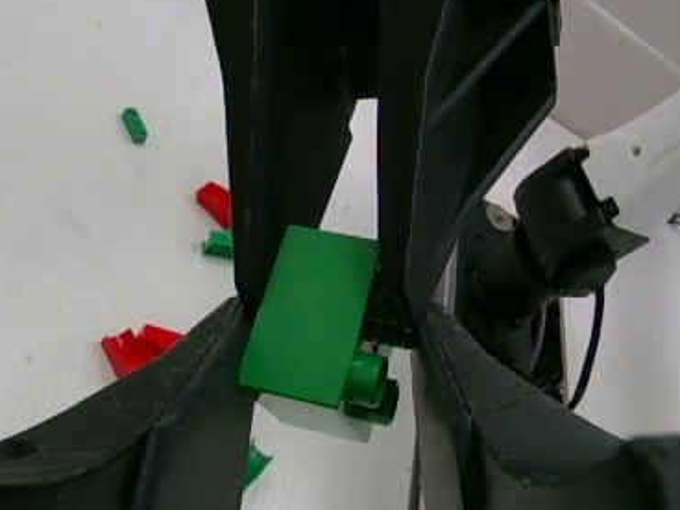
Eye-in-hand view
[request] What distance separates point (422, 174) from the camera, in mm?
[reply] 124
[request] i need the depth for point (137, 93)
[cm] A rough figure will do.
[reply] 51
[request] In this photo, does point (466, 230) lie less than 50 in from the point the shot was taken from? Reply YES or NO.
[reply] YES.
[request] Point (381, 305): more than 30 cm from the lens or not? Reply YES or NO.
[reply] NO.
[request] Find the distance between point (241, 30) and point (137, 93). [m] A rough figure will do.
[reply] 0.41
